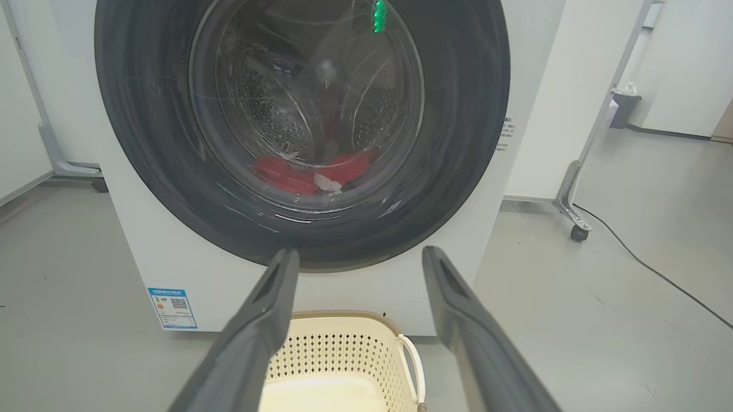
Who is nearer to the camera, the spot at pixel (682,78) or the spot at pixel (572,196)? the spot at pixel (572,196)
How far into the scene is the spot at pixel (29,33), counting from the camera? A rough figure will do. 762 millimeters
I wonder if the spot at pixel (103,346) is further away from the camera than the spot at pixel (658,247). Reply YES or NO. NO
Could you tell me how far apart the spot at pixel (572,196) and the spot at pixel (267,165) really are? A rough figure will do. 1092 millimeters
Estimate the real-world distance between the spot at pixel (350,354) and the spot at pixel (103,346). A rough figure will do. 416 millimeters
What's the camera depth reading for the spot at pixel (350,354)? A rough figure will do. 503 millimeters
